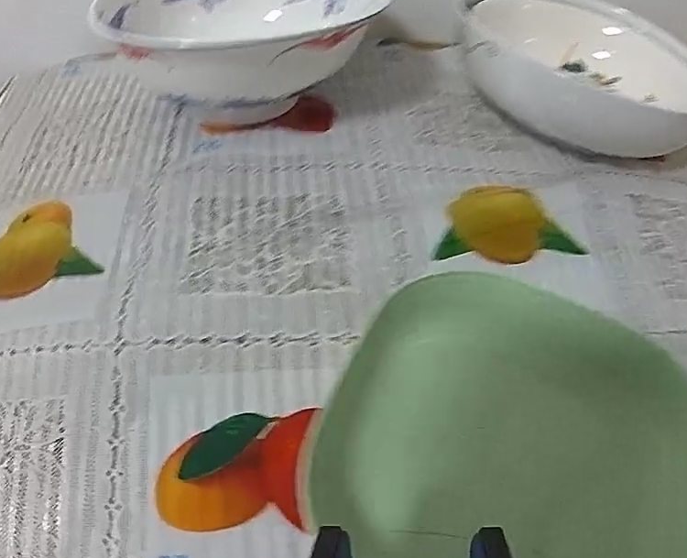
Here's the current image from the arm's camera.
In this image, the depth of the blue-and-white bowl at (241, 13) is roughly 37.8 cm.
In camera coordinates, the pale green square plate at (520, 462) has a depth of 18.8 cm.
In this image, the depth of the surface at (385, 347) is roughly 20.6 cm.
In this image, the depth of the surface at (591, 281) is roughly 27.1 cm.
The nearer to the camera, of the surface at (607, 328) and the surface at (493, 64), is the surface at (607, 328).
